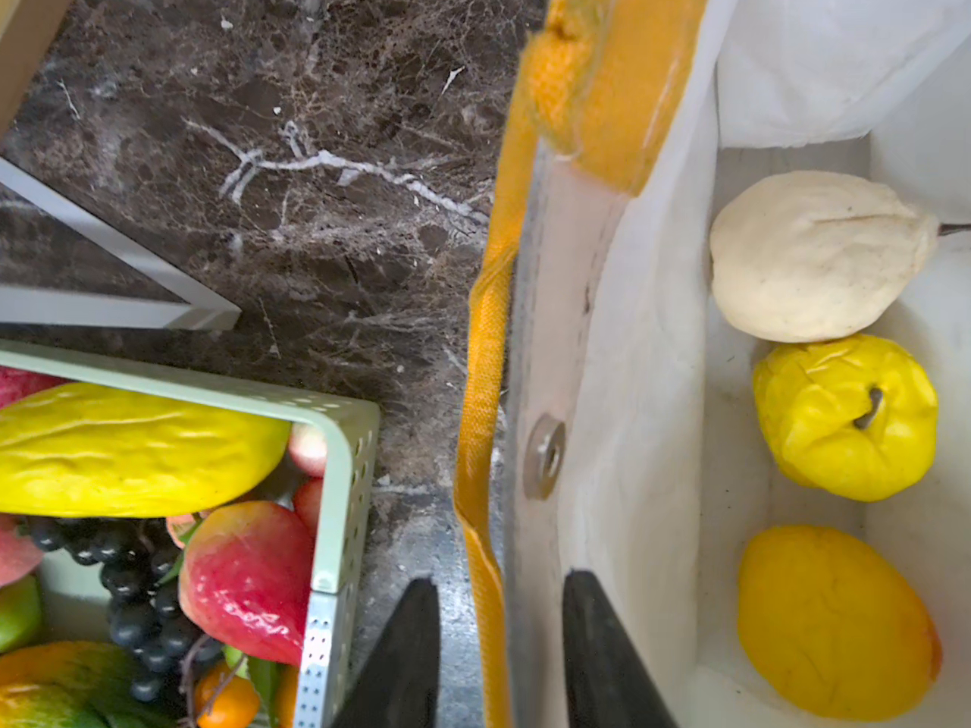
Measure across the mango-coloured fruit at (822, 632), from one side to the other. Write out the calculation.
Actual size ≈ 7.0 cm
Edges: (770, 685), (892, 564)
Size in pixels = √((892 - 770)² + (685 - 564)²) = 172 px
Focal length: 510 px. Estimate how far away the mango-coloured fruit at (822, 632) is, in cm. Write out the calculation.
Distance from the camera = focal length · actual size / size in pixels = 510 · 7.0 / 172 = 20.8 cm
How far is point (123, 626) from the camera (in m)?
0.244
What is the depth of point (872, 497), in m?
0.211
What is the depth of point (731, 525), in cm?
26.3
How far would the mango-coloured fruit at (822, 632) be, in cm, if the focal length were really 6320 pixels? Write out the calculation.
Distance from the camera = focal length · actual size / size in pixels = 6320 · 7.0 / 172 = 257.2 cm
